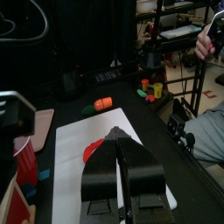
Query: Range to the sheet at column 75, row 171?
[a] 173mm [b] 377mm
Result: b
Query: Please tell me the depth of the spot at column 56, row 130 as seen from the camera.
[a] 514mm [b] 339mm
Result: a
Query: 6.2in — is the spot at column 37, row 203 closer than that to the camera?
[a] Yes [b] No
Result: b
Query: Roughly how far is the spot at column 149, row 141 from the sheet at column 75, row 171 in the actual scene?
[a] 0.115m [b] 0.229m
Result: b
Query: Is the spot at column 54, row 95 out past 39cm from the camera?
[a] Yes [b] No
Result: a
